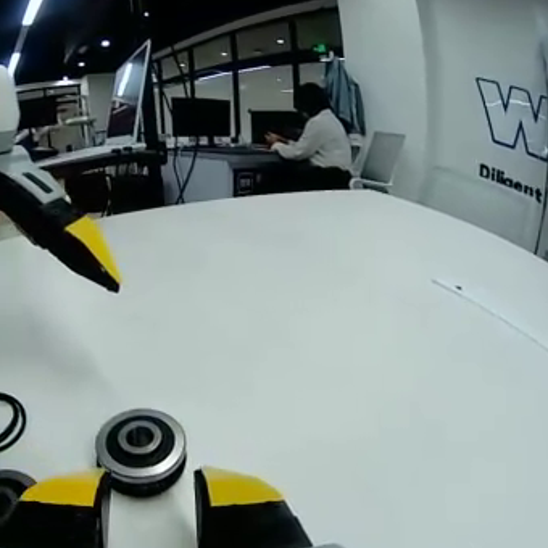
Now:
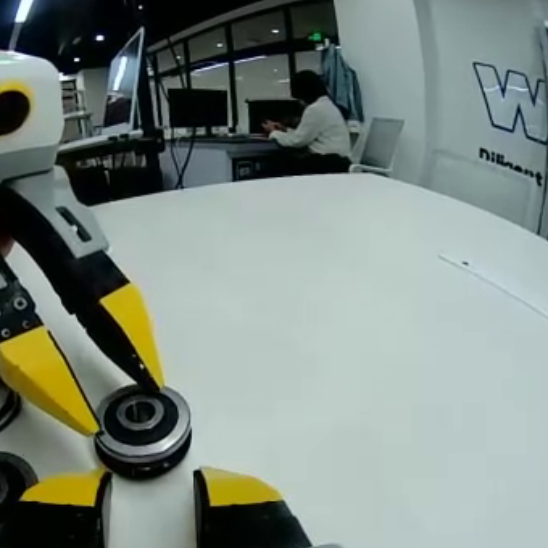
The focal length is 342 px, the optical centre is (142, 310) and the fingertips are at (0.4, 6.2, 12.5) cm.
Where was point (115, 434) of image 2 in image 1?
[116, 456]
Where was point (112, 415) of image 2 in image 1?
[113, 438]
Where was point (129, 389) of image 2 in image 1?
[130, 413]
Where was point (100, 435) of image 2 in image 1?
[102, 456]
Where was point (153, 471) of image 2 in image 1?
[151, 491]
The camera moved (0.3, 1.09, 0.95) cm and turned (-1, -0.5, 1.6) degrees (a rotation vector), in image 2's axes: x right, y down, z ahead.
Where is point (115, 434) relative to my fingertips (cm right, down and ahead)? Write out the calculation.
Same point in image 1: (116, 456)
Lens distortion: too large to triangulate
Depth ≈ 13.2 cm
Right of the camera ≈ -1.1 cm
Down from the camera ≈ 5.0 cm
From the fingertips = (right, down, depth) - fingertips = (-1.1, 5.0, 13.2) - (0.4, 6.2, 12.5) = (-1.5, -1.2, 0.7) cm
If I closed now, would that point be between the fingertips? maybe
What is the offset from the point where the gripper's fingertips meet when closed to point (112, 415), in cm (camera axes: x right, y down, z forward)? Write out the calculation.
Same point in image 1: (113, 438)
Lens distortion: too large to triangulate
Depth ≈ 14.0 cm
Right of the camera = (x - centre x) · depth / focal length = (112 - 142) · 14.0 / 342 = -1.2 cm
Down from the camera = (y - centre y) · depth / focal length = (415 - 310) · 14.0 / 342 = 4.3 cm
From the fingertips = (right, down, depth) - fingertips = (-1.2, 4.3, 14.0) - (0.4, 6.2, 12.5) = (-1.6, -1.9, 1.5) cm
If I closed now, would that point be between the fingertips? maybe
